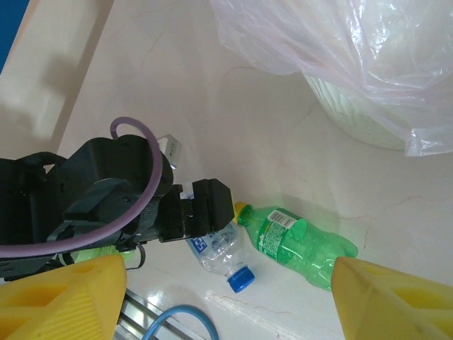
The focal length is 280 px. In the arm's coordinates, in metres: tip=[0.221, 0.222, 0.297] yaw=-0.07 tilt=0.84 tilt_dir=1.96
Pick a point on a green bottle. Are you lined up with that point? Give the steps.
Green bottle: pixel (307, 249)
Where the gripper would land, going straight down: (323, 253)
Gap right in the picture ~ -0.016 m
Gap up in the picture ~ 0.004 m
Picture right, in the arm's axes = (cos(yaw), sin(yaw)) = (cos(-0.07), sin(-0.07)) = (0.998, -0.070)
Picture up, in the arm's axes = (-sin(yaw), cos(yaw)) = (0.070, 0.998)
Move = gap right * picture right + gap up * picture up = -0.016 * (0.998, -0.070) + 0.004 * (0.070, 0.998) = (-0.016, 0.005) m
Target = tip + move = (0.221, 0.222) + (-0.016, 0.005) = (0.205, 0.227) m
Distance to move = sqrt((-0.016)**2 + 0.005**2) = 0.017 m
Lined up (within 0.02 m)? 0.017 < 0.02, so yes
